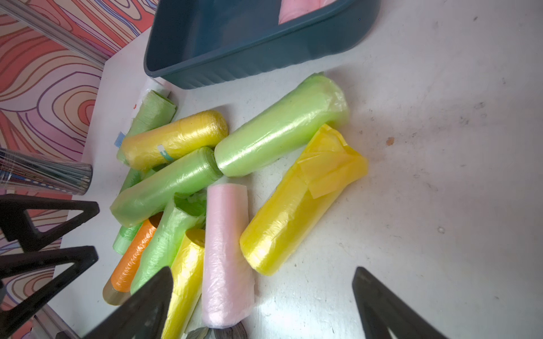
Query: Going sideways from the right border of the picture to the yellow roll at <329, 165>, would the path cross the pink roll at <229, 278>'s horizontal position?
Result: no
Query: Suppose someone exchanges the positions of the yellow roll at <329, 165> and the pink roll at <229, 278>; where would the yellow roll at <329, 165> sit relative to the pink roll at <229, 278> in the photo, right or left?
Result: left
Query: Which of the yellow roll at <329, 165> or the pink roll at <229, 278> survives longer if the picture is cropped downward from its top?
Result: the pink roll
